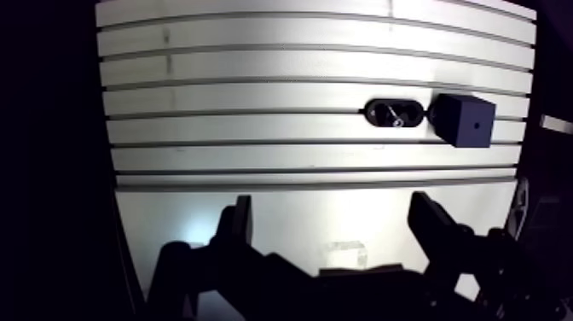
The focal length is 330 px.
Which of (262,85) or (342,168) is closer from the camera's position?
(262,85)

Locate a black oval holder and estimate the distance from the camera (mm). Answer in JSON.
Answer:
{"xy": [376, 112], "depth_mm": 493}

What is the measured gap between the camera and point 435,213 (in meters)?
0.138

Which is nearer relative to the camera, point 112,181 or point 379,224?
point 112,181

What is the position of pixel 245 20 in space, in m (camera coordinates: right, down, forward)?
(-0.042, -0.212, 0.449)

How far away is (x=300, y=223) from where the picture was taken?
56.4 cm

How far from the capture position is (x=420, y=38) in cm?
46.2

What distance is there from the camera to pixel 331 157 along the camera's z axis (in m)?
0.532

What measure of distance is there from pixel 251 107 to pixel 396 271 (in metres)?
0.419

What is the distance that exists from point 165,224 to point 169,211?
0.029m

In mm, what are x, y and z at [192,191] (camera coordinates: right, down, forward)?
(-136, 46, 532)

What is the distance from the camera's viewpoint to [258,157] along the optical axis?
1.734 ft

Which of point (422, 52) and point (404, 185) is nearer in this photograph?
point (422, 52)

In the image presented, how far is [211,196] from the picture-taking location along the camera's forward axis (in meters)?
0.535

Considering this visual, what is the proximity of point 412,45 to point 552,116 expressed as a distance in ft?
5.994

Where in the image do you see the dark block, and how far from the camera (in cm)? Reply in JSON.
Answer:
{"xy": [463, 120], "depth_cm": 44.2}

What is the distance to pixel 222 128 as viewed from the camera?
1.670 ft

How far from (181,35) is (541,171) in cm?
227.8

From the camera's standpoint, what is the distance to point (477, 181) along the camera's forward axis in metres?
0.555
